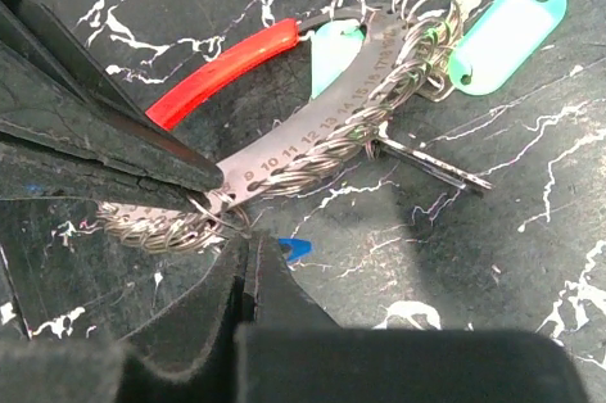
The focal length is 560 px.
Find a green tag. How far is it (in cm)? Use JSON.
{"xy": [521, 17], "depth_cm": 20.0}
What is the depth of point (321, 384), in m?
0.03
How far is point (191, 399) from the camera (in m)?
0.05
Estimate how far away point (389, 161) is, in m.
0.22
